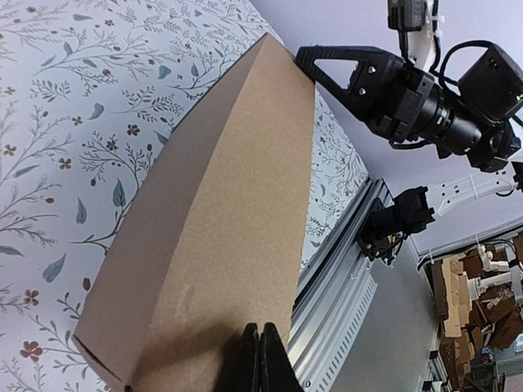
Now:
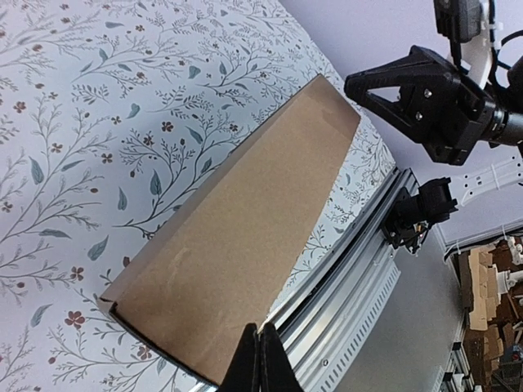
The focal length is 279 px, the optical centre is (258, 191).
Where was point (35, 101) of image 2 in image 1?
out of view
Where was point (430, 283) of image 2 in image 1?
[405, 294]
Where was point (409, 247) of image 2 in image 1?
[385, 259]
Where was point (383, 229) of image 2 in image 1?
[359, 241]
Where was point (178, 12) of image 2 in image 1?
[151, 9]
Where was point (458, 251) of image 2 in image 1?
[431, 261]
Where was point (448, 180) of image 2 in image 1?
[425, 189]
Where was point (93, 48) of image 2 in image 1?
[58, 41]
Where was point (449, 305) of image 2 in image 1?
[424, 314]
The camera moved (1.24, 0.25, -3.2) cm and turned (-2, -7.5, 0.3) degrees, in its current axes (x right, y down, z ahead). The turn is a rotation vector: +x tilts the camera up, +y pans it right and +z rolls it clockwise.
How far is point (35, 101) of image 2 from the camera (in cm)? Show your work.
In image 1: out of view, so can't triangulate
Estimated depth ≈ 25.0 cm
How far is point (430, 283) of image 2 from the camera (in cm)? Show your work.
In image 1: (405, 294)
Lens distortion: too large to triangulate
Estimated depth ≈ 59.5 cm
